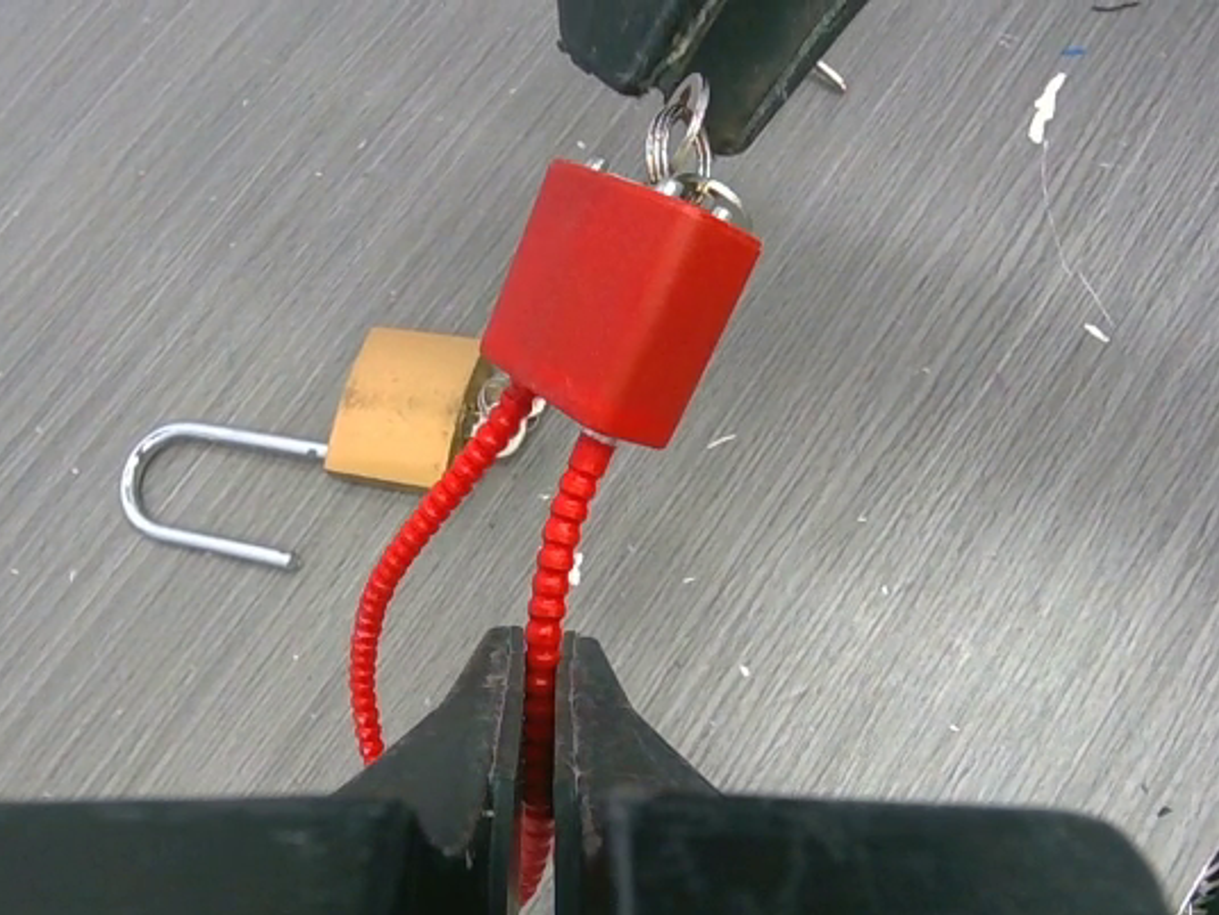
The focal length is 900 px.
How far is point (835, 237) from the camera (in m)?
0.312
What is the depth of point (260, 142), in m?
0.373
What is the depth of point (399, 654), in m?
0.292
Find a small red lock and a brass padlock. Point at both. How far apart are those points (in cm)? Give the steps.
Small red lock: pixel (628, 278), depth ≈ 11.1 cm
Brass padlock: pixel (412, 404), depth ≈ 30.1 cm
Gap in the image plane ≈ 5.7 cm
Depth gap = 30.1 − 11.1 = 19.0 cm
Straight-line distance = √(gap in the image plane² + depth gap²) = √(5.7² + 19.0²) = 19.8 cm
